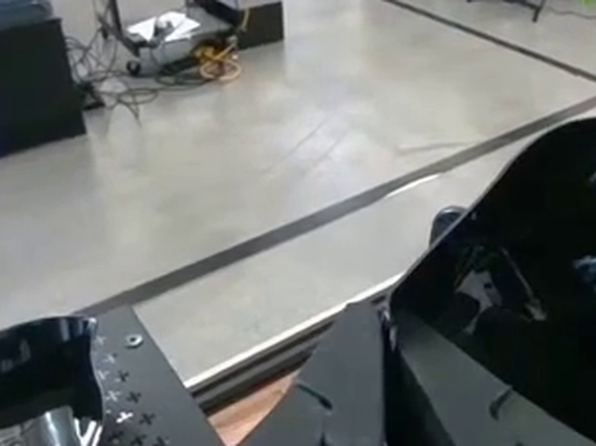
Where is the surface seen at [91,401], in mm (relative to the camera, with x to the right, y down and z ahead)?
(-95, 82, 297)

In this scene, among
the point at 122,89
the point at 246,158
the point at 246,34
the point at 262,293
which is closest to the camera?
the point at 262,293

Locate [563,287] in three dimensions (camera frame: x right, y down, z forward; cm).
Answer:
(5.5, 1.3, 12.9)

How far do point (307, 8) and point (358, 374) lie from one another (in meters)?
4.065

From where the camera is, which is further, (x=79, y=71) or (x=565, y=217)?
(x=79, y=71)

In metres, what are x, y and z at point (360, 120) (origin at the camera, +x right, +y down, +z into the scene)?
(0.272, -0.438, 2.726)

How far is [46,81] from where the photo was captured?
2487mm

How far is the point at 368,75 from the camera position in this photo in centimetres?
311.0

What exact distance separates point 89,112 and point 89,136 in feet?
0.712

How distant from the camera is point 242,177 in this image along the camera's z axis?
238.1 cm

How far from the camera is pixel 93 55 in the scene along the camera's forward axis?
3150 mm

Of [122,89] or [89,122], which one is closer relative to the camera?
[89,122]

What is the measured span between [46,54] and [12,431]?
2.407 meters

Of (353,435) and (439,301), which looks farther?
(439,301)

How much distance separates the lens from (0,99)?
94.74 inches

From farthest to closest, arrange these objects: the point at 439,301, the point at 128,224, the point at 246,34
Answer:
1. the point at 246,34
2. the point at 128,224
3. the point at 439,301

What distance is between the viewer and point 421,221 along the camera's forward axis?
83.87 inches

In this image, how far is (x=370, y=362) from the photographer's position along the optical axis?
83mm

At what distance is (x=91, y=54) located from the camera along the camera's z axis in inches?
124.51

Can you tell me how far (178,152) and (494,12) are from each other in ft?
7.568

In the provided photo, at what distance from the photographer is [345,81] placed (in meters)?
3.073

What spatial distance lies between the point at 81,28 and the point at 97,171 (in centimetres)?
128.2

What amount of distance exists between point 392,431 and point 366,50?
11.258ft
